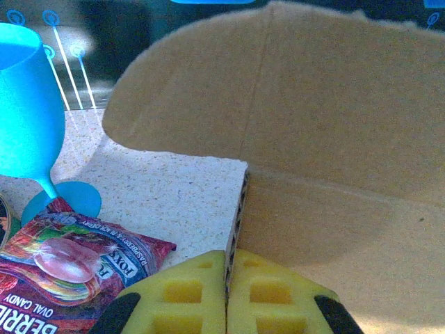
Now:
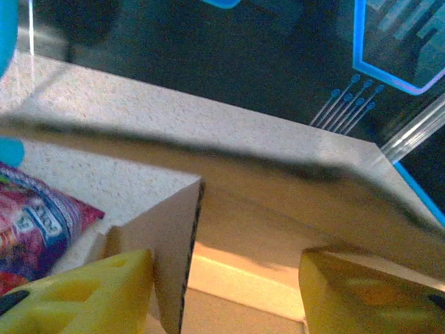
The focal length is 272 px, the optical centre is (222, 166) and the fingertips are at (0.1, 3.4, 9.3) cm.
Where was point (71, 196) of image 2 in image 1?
[142, 235]
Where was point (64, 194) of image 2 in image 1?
[135, 234]
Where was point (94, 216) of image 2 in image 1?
[166, 250]
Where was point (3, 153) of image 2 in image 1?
[83, 204]
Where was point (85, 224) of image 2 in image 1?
[159, 259]
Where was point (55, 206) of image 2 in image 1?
[129, 248]
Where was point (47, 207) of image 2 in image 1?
[122, 251]
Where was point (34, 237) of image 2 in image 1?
[115, 282]
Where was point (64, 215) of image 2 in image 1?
[137, 255]
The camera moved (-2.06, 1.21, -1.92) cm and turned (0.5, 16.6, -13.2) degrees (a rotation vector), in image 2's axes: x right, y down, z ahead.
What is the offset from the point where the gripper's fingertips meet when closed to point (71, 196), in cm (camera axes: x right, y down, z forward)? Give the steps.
In image 1: (142, 235)
Lens distortion: small
Corrected for the turn = (142, 235) rotated by (-0.5, -16.6, 13.2) degrees = (29, 215)
Shift in x = 29 - 71 = -42 px
Pixels from centre = 29 - 222 = -193 px
Depth = (focal length × move right - pixels from centre × move ahead) / shift = (272 × (-2.06) - (-193) × (-1.92)) / (-42) = (-560.32 - 370.56) / (-42) = -930.88 / (-42) = 22.2 cm
Right of the camera ≈ -12.5 cm
Down from the camera ≈ 2.5 cm
From the fingertips = (right, down, depth) - fingertips = (-12.5, 2.5, 22.2) - (0.1, 3.4, 9.3) = (-12.6, -0.9, 12.9) cm
Between the fingers? no
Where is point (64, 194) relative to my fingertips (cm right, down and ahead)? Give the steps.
In image 1: (135, 234)
Lens distortion: small
Corrected for the turn = (135, 234) rotated by (-0.5, -16.6, 13.2) degrees = (20, 212)
Shift in x = 20 - 64 = -44 px
Pixels from centre = 20 - 222 = -202 px
Depth = (focal length × move right - pixels from centre × move ahead) / shift = (272 × (-2.06) - (-202) × (-1.92)) / (-44) = (-560.32 - 387.84) / (-44) = -948.16 / (-44) = 21.5 cm
Right of the camera ≈ -12.7 cm
Down from the camera ≈ 2.2 cm
From the fingertips = (right, down, depth) - fingertips = (-12.7, 2.2, 21.5) - (0.1, 3.4, 9.3) = (-12.8, -1.2, 12.2) cm
Between the fingers? no
